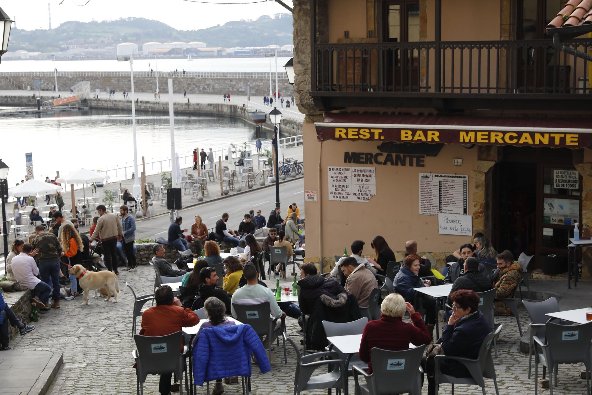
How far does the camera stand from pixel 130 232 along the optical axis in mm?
16828

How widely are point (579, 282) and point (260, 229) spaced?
10.2 metres

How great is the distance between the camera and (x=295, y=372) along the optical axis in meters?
8.20

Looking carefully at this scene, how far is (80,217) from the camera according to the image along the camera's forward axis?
91.7 ft

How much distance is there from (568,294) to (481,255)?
1.67 meters

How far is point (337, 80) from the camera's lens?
14.0 meters

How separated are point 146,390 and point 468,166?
777cm

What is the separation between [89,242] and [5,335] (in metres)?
5.55

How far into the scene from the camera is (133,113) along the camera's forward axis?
40.5 meters

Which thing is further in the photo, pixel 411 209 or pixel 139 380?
pixel 411 209

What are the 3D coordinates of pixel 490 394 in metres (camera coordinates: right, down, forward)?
(2.07, 2.10, 7.88)

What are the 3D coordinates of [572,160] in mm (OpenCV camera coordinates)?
(4968, -659, 13273)

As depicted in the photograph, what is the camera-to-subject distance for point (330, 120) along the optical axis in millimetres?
14352

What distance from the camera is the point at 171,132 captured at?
31.2 meters

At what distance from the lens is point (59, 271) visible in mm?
13484

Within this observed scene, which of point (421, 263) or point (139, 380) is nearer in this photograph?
point (139, 380)

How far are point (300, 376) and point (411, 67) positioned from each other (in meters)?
8.55

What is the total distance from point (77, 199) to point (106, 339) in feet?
72.3

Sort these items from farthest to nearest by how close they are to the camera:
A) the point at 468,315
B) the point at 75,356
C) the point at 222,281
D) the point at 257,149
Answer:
the point at 257,149
the point at 222,281
the point at 75,356
the point at 468,315

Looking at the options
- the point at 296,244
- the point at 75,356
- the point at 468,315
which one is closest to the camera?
the point at 468,315

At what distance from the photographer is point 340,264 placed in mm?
10016

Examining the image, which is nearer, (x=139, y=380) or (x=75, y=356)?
(x=139, y=380)

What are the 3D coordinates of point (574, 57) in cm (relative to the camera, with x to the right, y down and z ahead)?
(475, -240, 1262)
